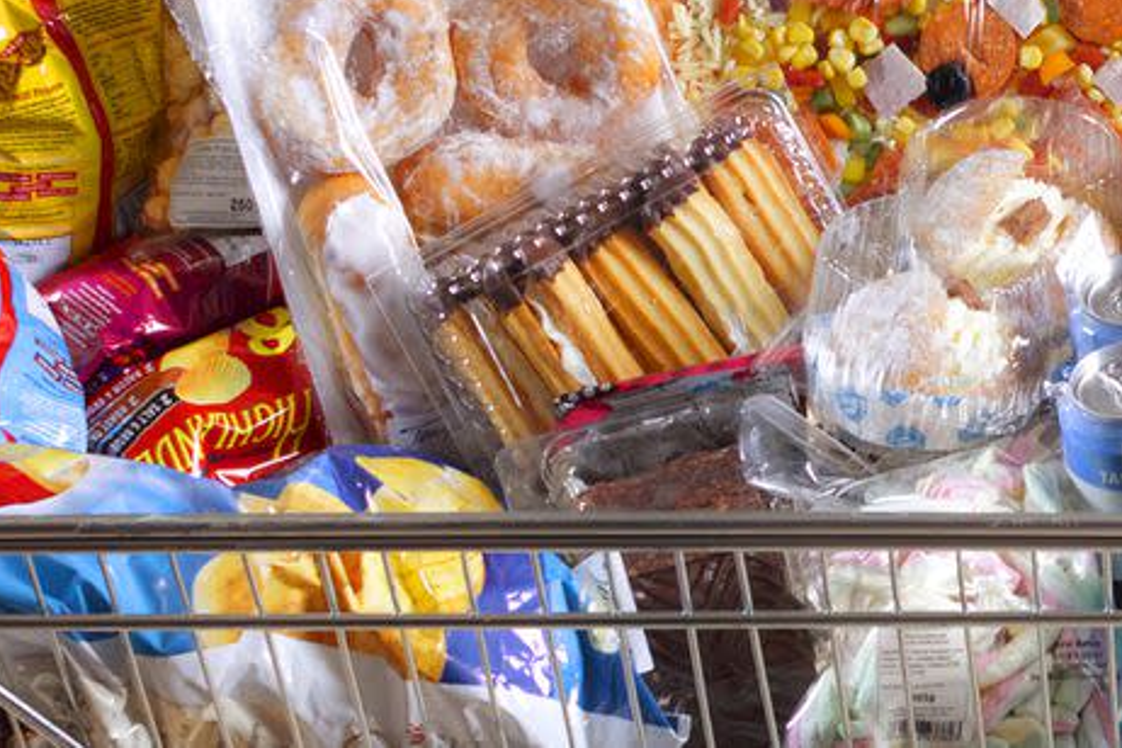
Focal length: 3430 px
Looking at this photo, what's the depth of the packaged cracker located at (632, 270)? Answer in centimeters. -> 149.3 centimeters.
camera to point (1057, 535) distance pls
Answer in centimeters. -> 120.5 centimeters.
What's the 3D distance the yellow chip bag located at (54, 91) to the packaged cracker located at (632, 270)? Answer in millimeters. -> 286 millimeters.
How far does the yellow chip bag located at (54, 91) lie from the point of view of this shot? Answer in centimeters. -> 156.6 centimeters.
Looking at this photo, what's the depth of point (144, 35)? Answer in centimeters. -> 159.0 centimeters.
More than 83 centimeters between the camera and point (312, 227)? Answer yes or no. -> Yes.
